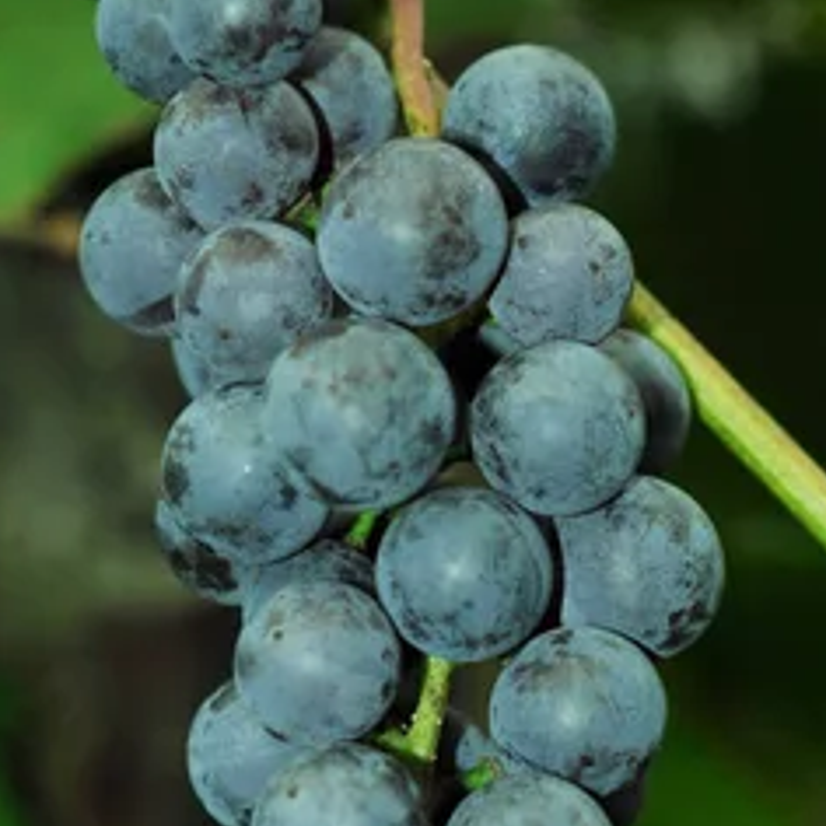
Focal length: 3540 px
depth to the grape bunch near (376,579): 11.3 inches
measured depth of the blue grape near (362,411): 10.8 inches
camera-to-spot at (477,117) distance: 11.6 inches
